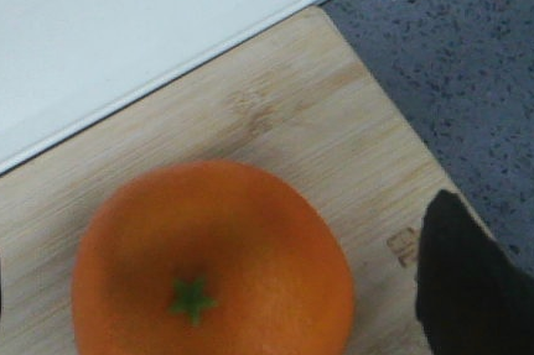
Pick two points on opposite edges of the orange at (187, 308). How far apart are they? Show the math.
True size ~ 7.2 cm
Edge pixels: (73, 323), (354, 288)
Apparent size = sqrt((354 - 73)**2 + (323 - 288)**2) = 283 px
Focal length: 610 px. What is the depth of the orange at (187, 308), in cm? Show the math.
Depth = focal length * true size / apparent size = 610 * 7.2 / 283 = 15.5 cm
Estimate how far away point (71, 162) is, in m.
0.212
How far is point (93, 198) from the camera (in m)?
0.207
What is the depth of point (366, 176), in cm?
20.2
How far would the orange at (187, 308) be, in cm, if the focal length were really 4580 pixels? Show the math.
Depth = focal length * true size / apparent size = 4580 * 7.2 / 283 = 116.5 cm
